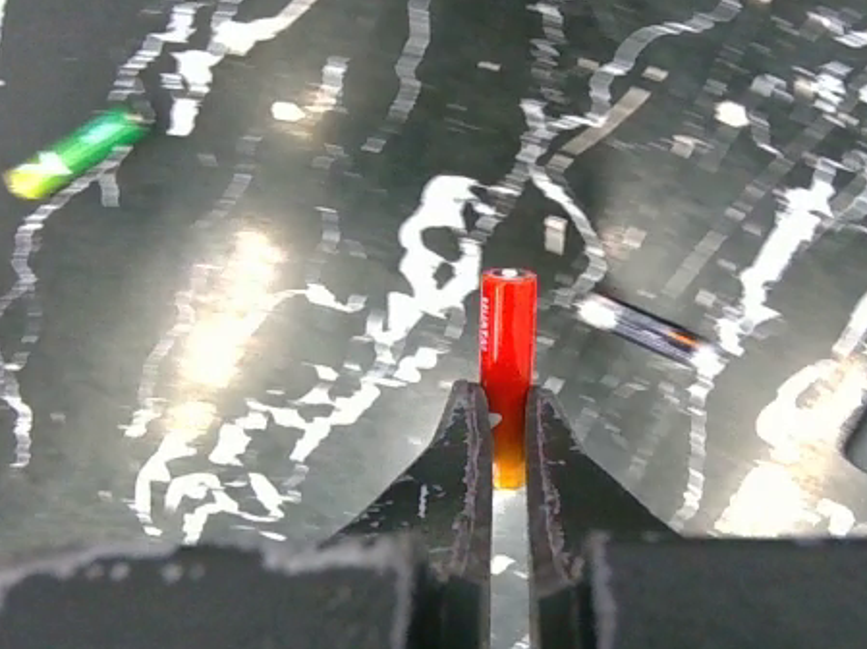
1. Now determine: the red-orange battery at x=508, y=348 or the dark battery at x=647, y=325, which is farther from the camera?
the dark battery
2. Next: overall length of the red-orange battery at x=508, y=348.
roughly 42mm
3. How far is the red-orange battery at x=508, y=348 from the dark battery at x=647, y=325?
roughly 104mm
